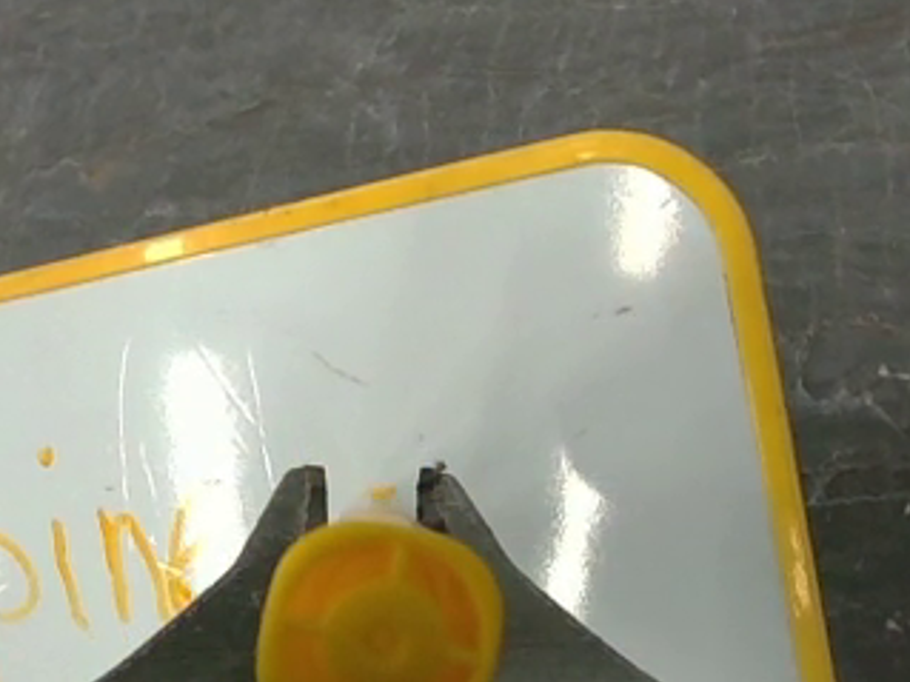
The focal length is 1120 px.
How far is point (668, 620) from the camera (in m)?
0.20
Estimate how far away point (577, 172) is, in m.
0.19
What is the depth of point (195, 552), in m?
0.24
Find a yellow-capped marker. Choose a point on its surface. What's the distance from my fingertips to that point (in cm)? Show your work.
Where the fingertips would meet: at (374, 501), depth ≈ 14.9 cm
Yellow-capped marker: at (380, 632), depth ≈ 8.0 cm
Ahead = object depth - fingertip depth = 8.0 - 14.9 = -6.9 cm
Right of the fingertips ≈ 0.1 cm
Down from the fingertips ≈ 0.1 cm
Straight-line distance = sqrt(ahead^2 + right^2 + down^2) = sqrt((-6.9)^2 + 0.1^2 + 0.1^2) = 6.9 cm
